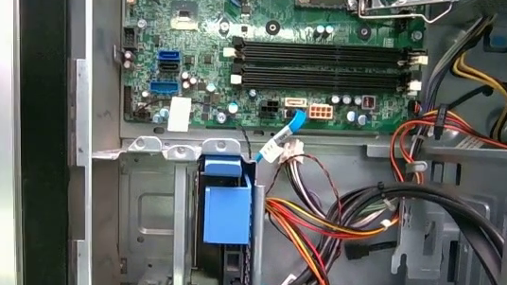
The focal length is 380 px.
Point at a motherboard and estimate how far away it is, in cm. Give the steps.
Pixel: (246, 27)
Opposite edges: (124, 28), (423, 36)
Size in the image = sqrt((423 - 124)**2 + (36 - 28)**2) = 299 px
True size ~ 24.5 cm
Depth = focal length * true size / size in the image = 380 * 24.5 / 299 = 31.1 cm
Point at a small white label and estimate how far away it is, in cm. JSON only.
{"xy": [181, 106], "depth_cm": 25.1}
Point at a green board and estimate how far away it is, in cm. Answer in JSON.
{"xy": [151, 9], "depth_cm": 30.1}
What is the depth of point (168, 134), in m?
0.314
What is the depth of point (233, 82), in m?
0.295
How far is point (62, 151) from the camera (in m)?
0.153
